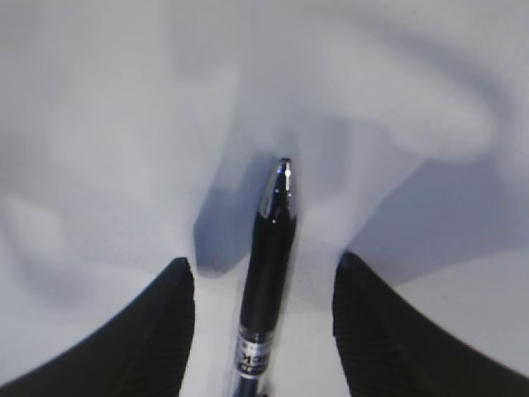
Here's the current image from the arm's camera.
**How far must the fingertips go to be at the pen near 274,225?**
The gap is 21 mm.

